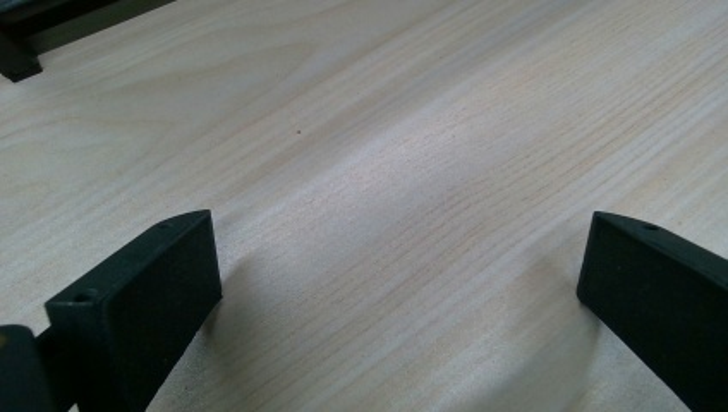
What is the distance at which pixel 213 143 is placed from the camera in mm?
166

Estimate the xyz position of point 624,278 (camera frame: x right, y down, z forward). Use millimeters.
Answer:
(60, 17, 85)

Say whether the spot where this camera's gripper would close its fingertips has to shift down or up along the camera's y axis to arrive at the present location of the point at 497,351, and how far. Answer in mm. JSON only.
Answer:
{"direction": "down", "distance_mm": 41}

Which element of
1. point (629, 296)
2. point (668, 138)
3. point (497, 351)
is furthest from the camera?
point (668, 138)

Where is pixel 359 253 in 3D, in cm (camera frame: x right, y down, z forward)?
(-0.2, 1.8, 14.1)

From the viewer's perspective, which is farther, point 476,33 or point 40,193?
point 476,33

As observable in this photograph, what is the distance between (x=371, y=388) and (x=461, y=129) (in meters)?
0.114

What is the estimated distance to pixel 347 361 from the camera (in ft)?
0.406

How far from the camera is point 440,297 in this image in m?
0.134

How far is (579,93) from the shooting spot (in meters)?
0.182

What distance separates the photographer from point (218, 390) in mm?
105

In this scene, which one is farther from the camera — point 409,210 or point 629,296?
point 409,210

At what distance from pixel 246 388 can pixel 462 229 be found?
0.096 m

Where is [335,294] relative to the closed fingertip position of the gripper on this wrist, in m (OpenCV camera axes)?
(-0.020, 0.024, 0.021)

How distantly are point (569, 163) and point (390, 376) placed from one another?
11.7cm

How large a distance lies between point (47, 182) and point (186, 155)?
57mm

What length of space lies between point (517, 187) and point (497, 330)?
6.1 cm

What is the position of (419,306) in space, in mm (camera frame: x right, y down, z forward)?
(20, 36, 133)

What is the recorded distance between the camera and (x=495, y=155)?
0.163 metres

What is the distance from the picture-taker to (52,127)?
0.171 m

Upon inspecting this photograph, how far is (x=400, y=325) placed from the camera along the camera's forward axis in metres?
0.129

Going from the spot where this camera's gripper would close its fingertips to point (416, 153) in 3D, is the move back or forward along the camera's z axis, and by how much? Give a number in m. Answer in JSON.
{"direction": "forward", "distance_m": 0.050}

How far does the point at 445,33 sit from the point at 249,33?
10.6cm

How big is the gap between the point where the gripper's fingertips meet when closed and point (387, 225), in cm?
3.5

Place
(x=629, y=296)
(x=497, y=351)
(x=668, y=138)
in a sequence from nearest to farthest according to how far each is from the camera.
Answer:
(x=629, y=296), (x=497, y=351), (x=668, y=138)

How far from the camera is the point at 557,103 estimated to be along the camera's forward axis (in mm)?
178

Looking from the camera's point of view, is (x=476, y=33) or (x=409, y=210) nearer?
(x=409, y=210)
